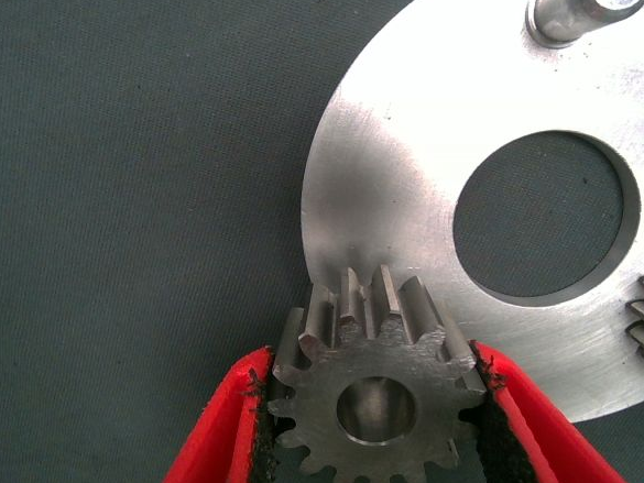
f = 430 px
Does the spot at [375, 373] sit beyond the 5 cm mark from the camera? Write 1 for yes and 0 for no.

1

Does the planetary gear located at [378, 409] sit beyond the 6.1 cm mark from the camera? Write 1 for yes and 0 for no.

1

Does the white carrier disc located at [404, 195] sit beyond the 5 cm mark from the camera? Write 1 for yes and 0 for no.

1

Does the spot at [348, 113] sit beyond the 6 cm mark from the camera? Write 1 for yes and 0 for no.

1

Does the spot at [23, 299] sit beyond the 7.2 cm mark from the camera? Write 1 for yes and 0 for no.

1

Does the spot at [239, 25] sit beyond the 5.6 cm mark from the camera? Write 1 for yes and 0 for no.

1

